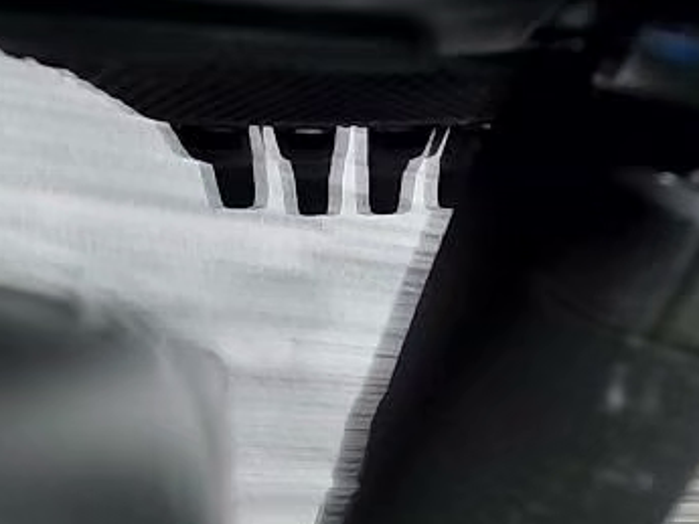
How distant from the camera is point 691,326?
46 millimetres

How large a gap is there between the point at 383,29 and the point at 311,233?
58.5 centimetres

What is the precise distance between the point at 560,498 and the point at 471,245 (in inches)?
0.95

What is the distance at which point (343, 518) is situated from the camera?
0.068m

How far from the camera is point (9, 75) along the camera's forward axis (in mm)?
567

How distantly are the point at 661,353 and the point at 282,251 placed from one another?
58.5 centimetres

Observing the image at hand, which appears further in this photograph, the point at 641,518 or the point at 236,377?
the point at 236,377

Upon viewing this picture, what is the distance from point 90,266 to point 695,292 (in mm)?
579

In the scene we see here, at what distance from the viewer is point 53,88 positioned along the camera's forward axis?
57.6 centimetres

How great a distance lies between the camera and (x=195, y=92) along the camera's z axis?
0.245 feet

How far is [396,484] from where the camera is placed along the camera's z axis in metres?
0.060

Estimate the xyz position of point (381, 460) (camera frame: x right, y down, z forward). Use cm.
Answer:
(0.3, 2.0, 6.1)

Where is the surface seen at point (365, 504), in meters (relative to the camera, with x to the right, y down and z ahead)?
(0.002, 0.026, 0.064)

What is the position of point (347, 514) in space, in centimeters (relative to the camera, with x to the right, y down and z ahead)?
(0.0, 2.9, 6.7)

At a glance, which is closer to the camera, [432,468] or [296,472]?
[432,468]

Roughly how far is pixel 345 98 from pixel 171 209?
0.548 meters

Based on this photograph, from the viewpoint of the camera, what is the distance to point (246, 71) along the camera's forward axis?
0.220ft

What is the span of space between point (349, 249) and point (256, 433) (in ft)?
0.691

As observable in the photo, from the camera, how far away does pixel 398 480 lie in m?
0.060

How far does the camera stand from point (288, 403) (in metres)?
0.605
